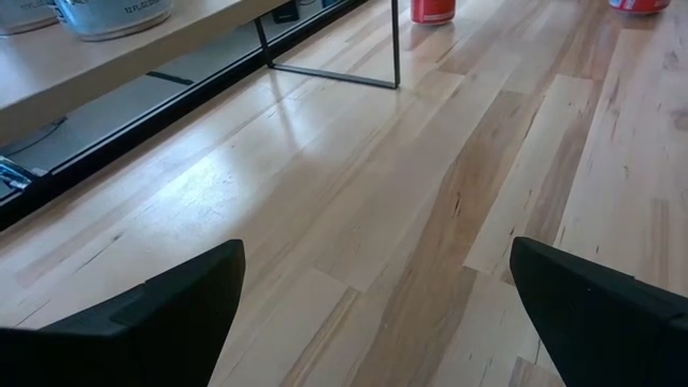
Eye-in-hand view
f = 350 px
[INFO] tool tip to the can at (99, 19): 180 millimeters
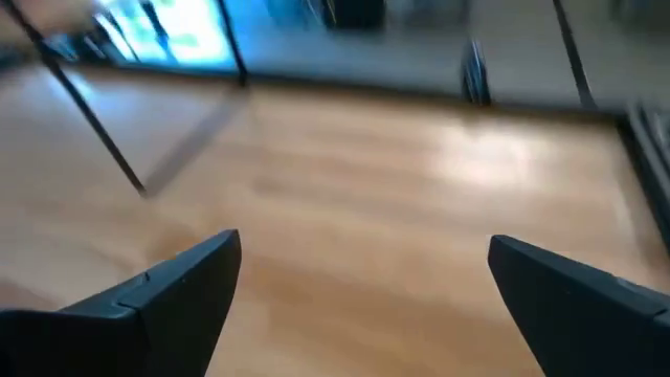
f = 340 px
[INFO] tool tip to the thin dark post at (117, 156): 276 millimeters
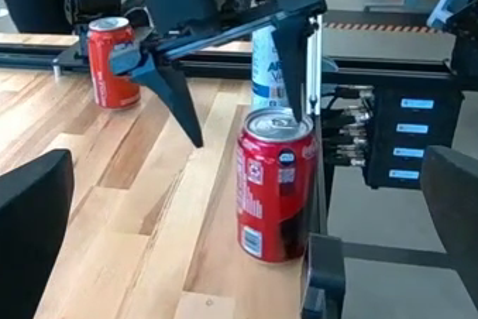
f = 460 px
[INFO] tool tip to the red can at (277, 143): 241 millimeters
